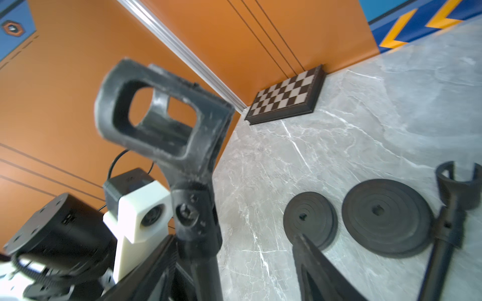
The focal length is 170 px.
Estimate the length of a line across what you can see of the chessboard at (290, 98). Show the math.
Physical span ≈ 31.8 cm
Edge pixels: (245, 119), (322, 85)
Apparent span = √((322 - 245)² + (119 - 85)²) = 84 px
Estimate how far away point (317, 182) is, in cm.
38.5
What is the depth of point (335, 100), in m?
0.469
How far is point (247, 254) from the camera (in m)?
0.426
